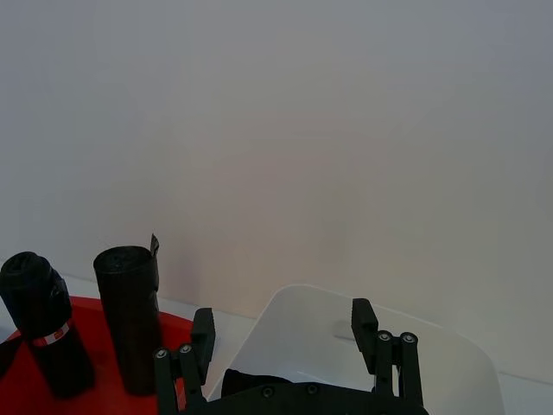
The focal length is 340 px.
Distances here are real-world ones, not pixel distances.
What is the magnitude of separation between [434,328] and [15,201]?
1.682 ft

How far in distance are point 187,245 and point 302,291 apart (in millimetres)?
157

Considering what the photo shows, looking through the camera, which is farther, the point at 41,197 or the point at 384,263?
the point at 41,197

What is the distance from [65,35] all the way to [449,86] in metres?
0.345

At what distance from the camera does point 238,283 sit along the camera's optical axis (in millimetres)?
422

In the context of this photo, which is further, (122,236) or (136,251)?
(122,236)

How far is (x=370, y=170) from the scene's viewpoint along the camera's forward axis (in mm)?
313

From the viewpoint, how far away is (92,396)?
0.345 metres

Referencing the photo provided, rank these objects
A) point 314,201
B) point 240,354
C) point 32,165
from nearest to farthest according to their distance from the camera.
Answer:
point 240,354 → point 314,201 → point 32,165

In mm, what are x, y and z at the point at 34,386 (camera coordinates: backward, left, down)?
(-332, 236, 176)

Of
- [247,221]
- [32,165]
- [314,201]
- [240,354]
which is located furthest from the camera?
[32,165]

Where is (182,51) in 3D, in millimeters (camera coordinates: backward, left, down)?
(-301, 81, -139)

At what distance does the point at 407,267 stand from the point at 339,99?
7.40 inches

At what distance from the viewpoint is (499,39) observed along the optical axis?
0.240 m

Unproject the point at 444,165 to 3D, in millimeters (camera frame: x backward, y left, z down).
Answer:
(-294, -148, -37)

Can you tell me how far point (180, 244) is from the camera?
1.350ft

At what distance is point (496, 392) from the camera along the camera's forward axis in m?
0.251

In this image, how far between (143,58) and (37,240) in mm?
315

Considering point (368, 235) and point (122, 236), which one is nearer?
point (368, 235)

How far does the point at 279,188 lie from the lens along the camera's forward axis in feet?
1.134

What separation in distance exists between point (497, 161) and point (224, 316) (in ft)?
1.161

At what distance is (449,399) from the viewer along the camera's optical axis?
30.6 cm

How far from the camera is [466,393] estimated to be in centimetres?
28.6
